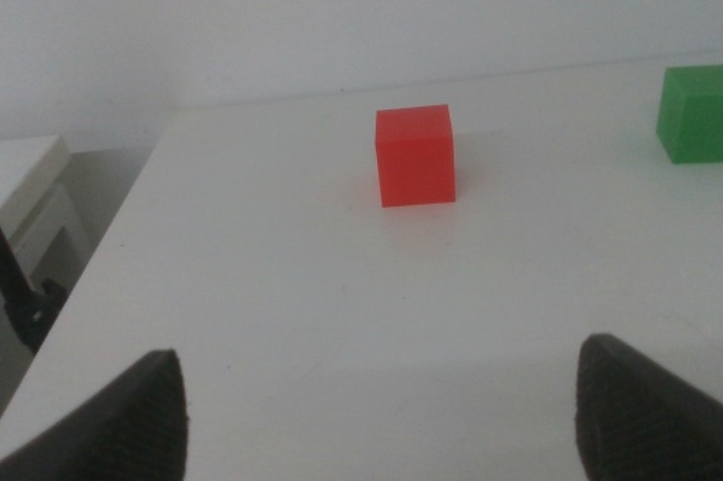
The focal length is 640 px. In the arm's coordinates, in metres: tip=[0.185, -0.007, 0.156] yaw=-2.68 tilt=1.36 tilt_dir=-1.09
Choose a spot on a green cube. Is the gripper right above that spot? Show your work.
Green cube: pixel (712, 114)
Spot straight below the gripper: below the image
Gap right in the image ~ 0.221 m
Gap up in the image ~ 0.318 m
Image right, in the arm's axes = (cos(yaw), sin(yaw)) = (cos(-2.68), sin(-2.68)) = (-0.895, -0.445)
Image up, in the arm's axes = (-sin(yaw), cos(yaw)) = (0.445, -0.895)
Move = gap right * image right + gap up * image up = 0.221 * (-0.895, -0.445) + 0.318 * (0.445, -0.895) = (-0.056, -0.383) m
Target = tip + move = (0.185, -0.007) + (-0.056, -0.383) = (0.129, -0.390) m
Length of the move = sqrt((-0.056)**2 + (-0.383)**2) = 0.387 m
Lined up (within 0.02 m)? 0.387 >= 0.02, so no
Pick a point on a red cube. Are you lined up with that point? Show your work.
Red cube: pixel (417, 154)
Spot straight below the gripper: below the image
Gap right in the image ~ 0.023 m
Gap up in the image ~ 0.300 m
Image right, in the arm's axes = (cos(yaw), sin(yaw)) = (cos(-2.68), sin(-2.68)) = (-0.895, -0.445)
Image up, in the arm's axes = (-sin(yaw), cos(yaw)) = (0.445, -0.895)
Move = gap right * image right + gap up * image up = 0.023 * (-0.895, -0.445) + 0.300 * (0.445, -0.895) = (0.113, -0.279) m
Target = tip + move = (0.185, -0.007) + (0.113, -0.279) = (0.298, -0.286) m
Length of the move = sqrt(0.113**2 + (-0.279)**2) = 0.301 m
Lined up (within 0.02 m)? 0.301 >= 0.02, so no
